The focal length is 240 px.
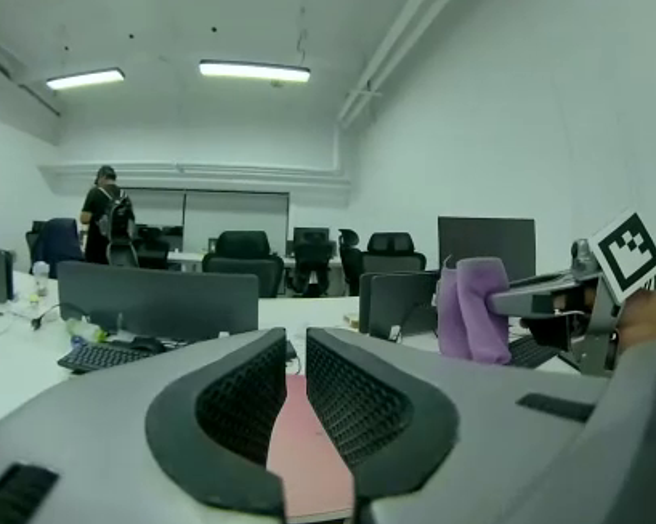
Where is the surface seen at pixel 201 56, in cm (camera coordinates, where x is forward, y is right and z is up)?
(205.5, -154.7, 250.0)

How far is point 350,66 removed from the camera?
94.75 inches

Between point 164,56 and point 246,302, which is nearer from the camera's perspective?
point 246,302

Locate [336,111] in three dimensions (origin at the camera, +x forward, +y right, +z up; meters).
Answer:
(3.511, 0.184, 2.476)

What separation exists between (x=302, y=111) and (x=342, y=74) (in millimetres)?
994

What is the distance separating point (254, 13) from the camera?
1.607 m

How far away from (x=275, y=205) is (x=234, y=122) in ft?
4.989

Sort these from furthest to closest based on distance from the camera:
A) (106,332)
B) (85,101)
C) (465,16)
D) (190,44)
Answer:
(85,101), (190,44), (465,16), (106,332)

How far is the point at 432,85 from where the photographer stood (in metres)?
1.793

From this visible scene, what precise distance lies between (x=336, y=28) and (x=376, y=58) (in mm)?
739

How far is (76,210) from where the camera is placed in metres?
2.711

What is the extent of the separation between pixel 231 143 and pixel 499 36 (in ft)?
11.524

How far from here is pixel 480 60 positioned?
123.7 centimetres

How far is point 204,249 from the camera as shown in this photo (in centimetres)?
365.4

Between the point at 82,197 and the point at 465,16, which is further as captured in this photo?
the point at 82,197

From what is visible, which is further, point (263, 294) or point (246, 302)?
point (263, 294)

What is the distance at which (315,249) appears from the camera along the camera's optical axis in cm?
304.1

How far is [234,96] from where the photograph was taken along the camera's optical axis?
2995 millimetres

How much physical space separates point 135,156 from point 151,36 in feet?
6.291

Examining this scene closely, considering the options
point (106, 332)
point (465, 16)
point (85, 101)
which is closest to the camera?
point (106, 332)

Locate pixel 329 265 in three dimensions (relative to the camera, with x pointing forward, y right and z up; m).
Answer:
(3.434, 0.024, -0.048)

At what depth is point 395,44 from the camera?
1715 millimetres

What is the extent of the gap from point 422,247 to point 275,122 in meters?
2.890
